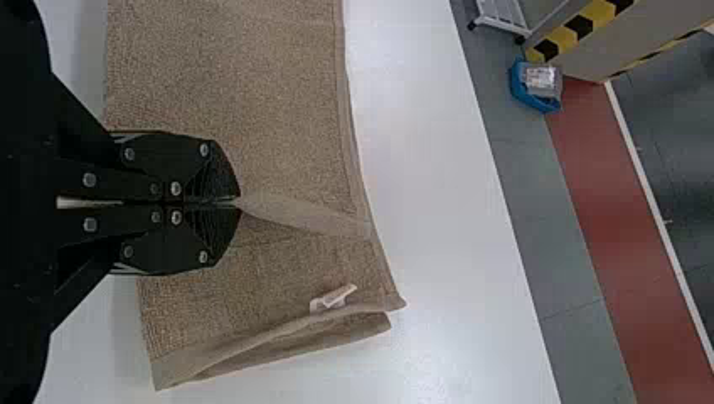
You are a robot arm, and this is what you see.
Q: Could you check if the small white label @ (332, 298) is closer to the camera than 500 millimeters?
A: yes
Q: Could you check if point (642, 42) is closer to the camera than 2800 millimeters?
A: yes
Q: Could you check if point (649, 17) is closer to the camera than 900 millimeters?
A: no
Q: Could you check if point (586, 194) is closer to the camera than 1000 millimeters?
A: no
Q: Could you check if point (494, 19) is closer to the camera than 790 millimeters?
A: no
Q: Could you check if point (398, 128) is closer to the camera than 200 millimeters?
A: no
